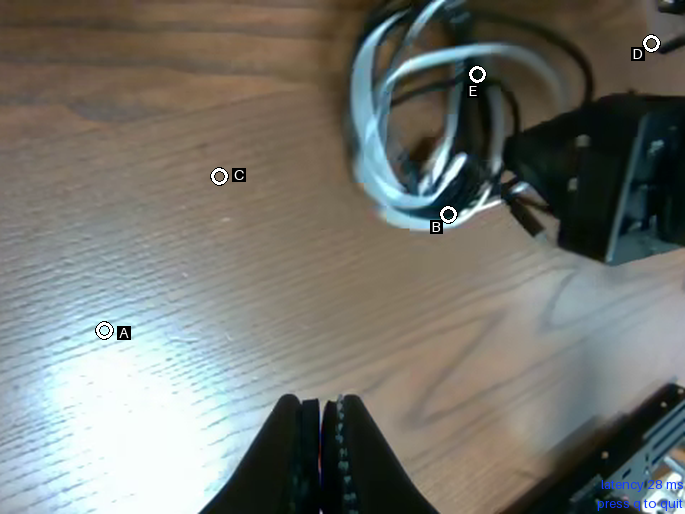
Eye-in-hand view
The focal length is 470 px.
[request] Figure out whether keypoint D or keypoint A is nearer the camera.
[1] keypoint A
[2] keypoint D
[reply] 1
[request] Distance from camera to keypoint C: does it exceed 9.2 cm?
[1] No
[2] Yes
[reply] 2
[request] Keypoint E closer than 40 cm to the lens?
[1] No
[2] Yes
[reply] 2
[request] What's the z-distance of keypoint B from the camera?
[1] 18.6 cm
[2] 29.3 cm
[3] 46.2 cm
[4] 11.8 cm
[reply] 2
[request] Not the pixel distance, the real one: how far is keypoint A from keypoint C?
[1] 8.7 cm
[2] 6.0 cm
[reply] 1
